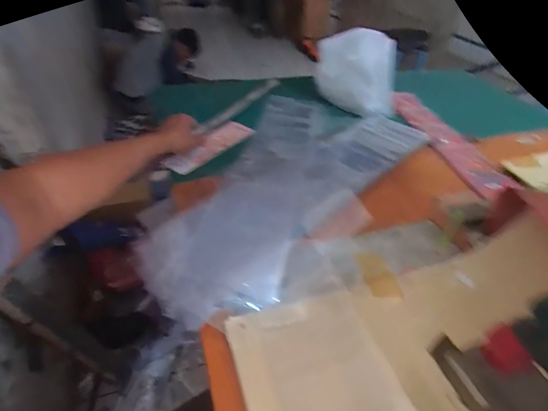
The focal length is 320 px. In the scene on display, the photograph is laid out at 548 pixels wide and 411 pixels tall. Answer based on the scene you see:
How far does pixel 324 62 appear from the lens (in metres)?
0.94

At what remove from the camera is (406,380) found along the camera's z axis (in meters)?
0.38

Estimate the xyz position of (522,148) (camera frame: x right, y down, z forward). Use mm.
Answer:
(638, -146, 819)

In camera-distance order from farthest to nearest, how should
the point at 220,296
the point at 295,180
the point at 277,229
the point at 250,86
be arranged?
the point at 250,86
the point at 295,180
the point at 277,229
the point at 220,296

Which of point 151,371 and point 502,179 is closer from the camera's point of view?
point 502,179

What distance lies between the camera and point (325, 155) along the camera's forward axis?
2.267 feet

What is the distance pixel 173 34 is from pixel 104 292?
176.5cm

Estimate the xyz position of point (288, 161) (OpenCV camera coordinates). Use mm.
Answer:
(31, -92, 663)

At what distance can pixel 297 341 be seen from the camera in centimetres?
40.6

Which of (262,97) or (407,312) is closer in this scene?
(407,312)

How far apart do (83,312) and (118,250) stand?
300mm

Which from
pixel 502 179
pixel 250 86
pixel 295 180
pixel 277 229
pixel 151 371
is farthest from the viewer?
pixel 250 86

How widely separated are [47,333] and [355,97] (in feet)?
3.60

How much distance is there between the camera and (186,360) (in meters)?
1.16

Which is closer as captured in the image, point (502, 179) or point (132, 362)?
point (502, 179)

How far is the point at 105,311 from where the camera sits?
3.847 ft

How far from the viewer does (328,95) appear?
992 millimetres

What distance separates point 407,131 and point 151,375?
1.17m

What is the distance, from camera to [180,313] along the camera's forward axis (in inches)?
15.74

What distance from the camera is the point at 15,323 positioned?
748mm

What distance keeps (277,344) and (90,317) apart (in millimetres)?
1043

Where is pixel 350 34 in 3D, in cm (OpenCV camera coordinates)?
(21.8, -48.7, 90.8)

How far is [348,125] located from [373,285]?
473 millimetres
